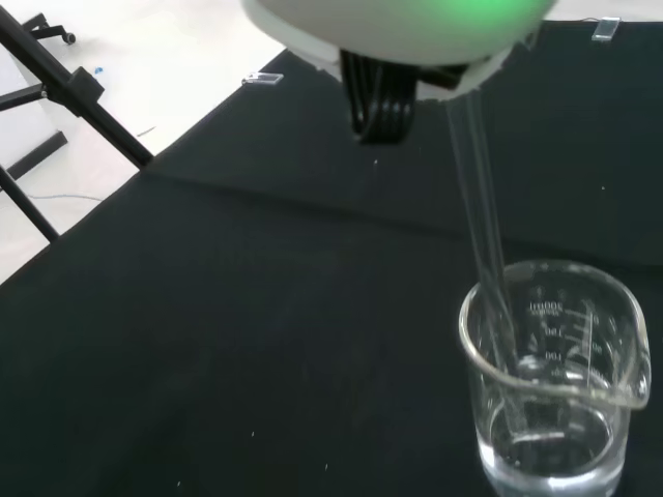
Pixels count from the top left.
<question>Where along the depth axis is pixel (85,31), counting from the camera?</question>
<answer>132.1 inches</answer>
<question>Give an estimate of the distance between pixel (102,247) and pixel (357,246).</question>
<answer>8.6 inches</answer>
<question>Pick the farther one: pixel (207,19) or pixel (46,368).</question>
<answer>pixel (207,19)</answer>
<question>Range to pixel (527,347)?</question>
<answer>11.5 inches</answer>
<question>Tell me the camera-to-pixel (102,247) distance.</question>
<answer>20.5 inches</answer>
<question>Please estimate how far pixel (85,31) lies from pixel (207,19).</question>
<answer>29.0 inches</answer>
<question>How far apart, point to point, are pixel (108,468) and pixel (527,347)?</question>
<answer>9.3 inches</answer>
